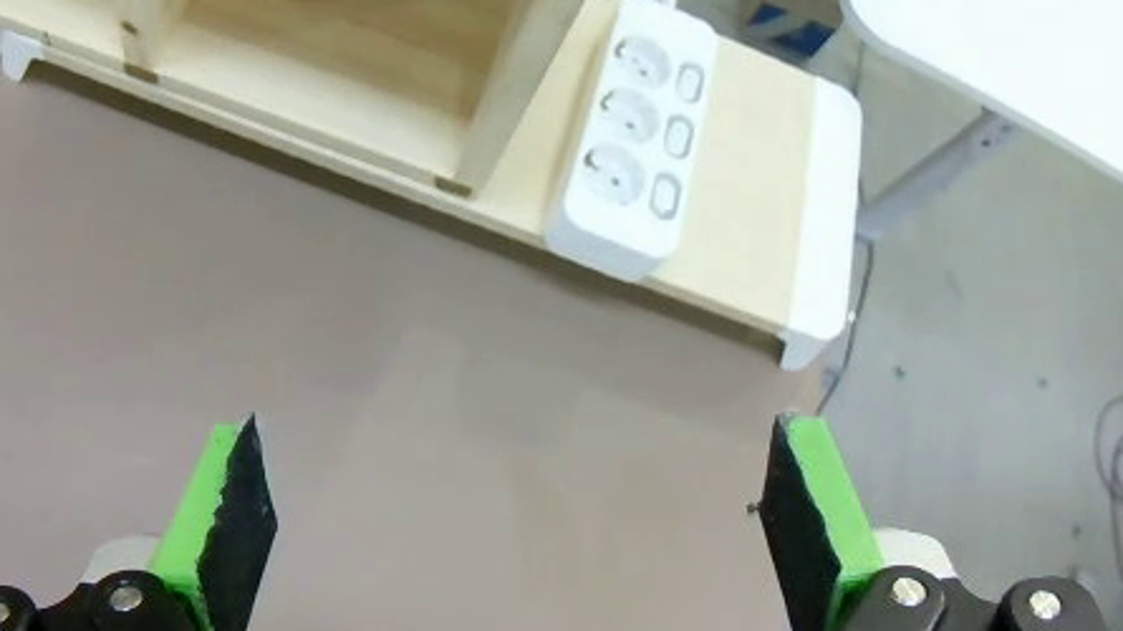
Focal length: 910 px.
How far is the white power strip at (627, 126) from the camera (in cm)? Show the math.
Actual size ≈ 6.9 cm
Edge pixels: (586, 113), (696, 148)
Apparent size = √((696 − 586)² + (148 − 113)²) = 115 px
Distance = focal length × actual size ÷ apparent size = 910 × 6.9 ÷ 115 = 54.6 cm
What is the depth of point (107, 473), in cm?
45.2
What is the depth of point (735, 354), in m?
0.577
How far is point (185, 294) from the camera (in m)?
0.506
